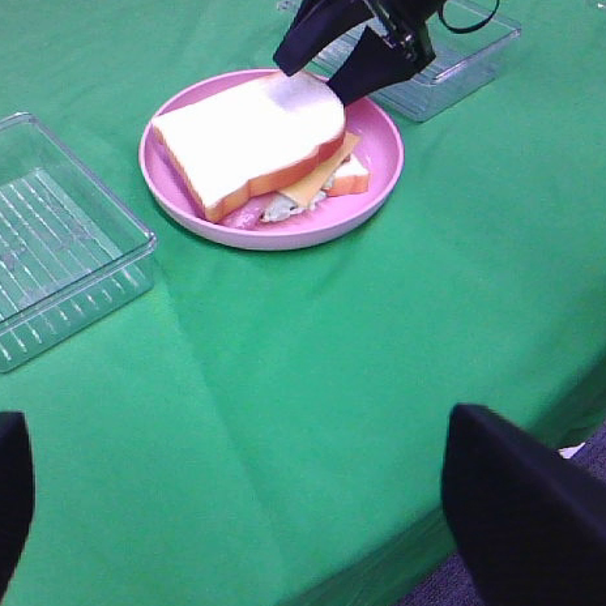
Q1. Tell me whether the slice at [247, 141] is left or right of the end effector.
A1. right

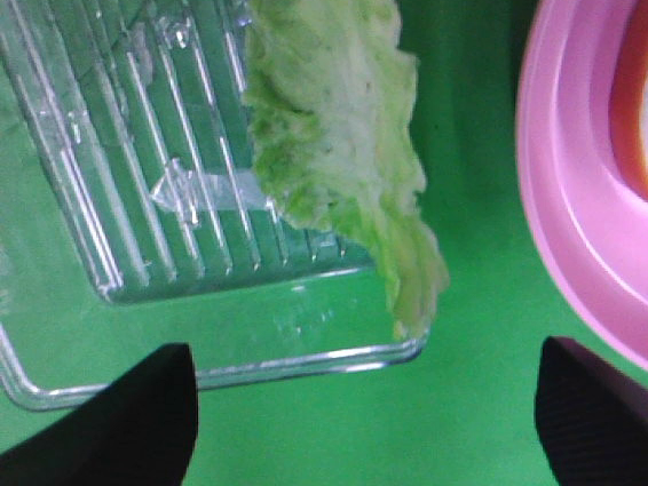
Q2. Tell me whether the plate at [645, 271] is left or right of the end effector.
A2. right

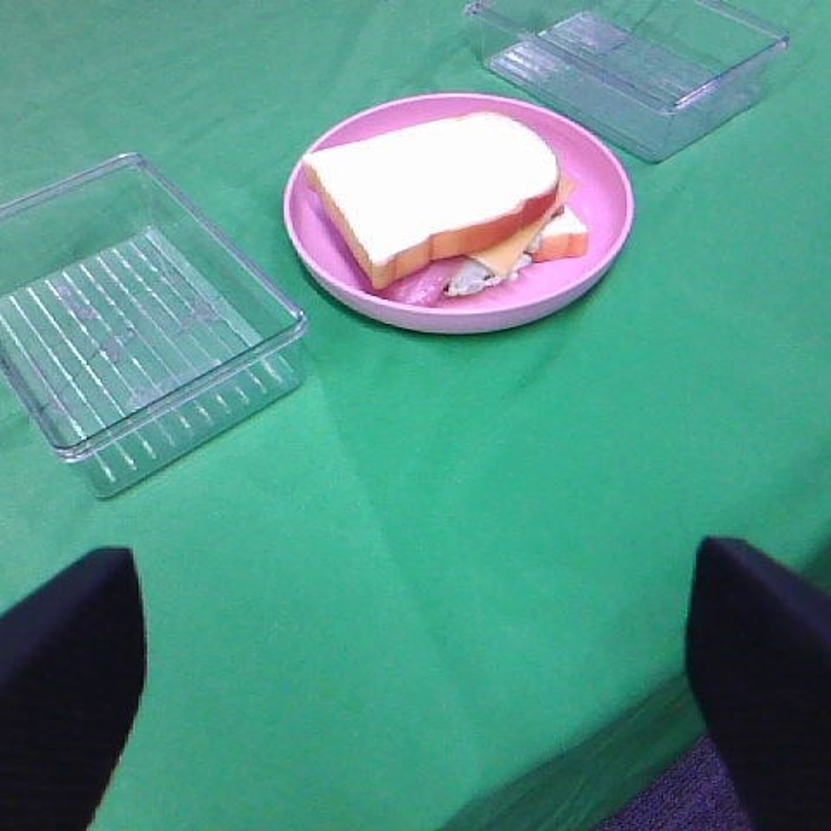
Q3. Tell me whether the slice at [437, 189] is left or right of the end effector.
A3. right

